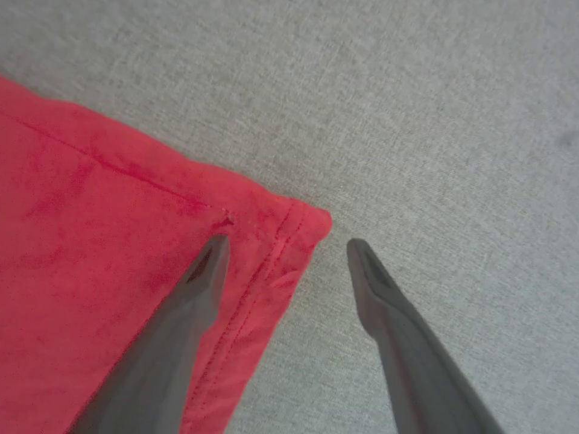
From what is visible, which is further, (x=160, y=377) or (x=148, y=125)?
(x=148, y=125)

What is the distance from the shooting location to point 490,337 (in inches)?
5.86

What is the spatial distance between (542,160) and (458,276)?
77 mm

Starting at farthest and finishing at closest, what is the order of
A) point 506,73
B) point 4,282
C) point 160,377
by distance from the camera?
point 506,73 > point 4,282 > point 160,377

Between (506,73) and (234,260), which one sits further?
(506,73)

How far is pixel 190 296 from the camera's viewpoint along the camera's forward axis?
3.01 inches

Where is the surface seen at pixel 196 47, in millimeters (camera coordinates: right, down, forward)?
(-35, -64, 110)

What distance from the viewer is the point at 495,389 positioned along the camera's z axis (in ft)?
0.501

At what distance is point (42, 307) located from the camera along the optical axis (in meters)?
0.101

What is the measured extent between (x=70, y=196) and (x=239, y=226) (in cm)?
6.0

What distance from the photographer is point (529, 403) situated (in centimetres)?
16.0

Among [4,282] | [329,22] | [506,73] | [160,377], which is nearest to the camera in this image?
[160,377]

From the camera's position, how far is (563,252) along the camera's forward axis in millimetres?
159

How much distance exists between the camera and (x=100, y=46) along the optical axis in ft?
0.334

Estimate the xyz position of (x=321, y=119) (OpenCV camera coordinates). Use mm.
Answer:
(13, -40, 123)

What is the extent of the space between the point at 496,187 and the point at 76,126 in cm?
18.0

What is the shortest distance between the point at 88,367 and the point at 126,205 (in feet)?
0.206

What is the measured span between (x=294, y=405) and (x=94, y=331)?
86 millimetres

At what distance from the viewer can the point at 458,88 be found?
140mm

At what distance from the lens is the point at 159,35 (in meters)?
0.107

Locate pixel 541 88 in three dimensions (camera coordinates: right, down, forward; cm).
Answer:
(13.0, -6.6, 15.4)

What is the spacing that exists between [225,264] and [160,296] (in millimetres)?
33
